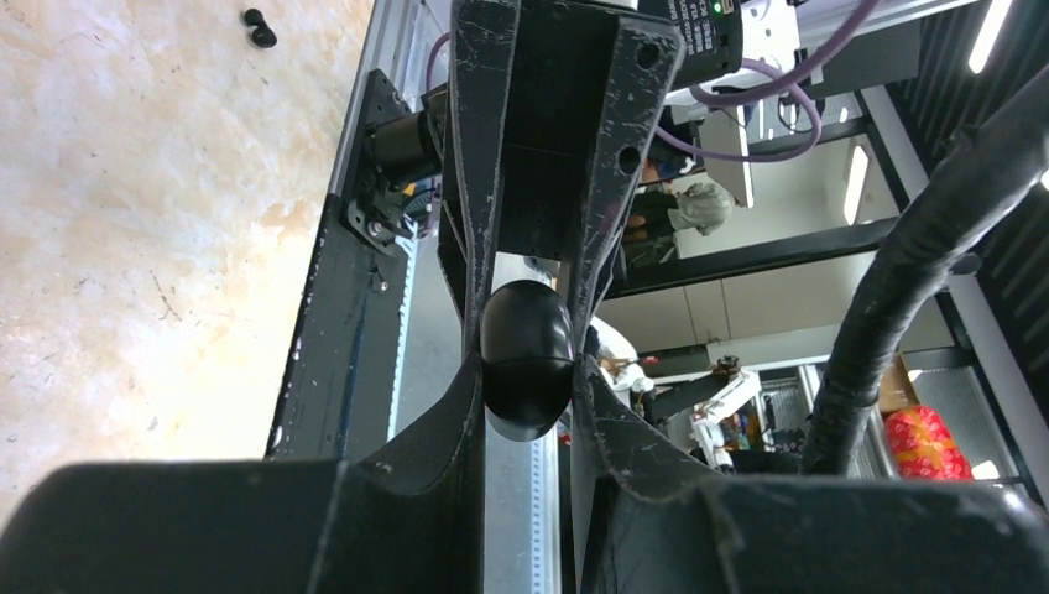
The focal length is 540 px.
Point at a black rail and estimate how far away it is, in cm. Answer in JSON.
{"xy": [353, 309], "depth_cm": 45.4}
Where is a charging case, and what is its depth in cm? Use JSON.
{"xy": [525, 359], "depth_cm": 12.7}
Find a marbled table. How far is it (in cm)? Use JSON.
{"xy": [149, 224], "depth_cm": 29.8}
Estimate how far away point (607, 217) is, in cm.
17.8
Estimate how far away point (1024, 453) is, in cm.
332.6
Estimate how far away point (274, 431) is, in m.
0.356
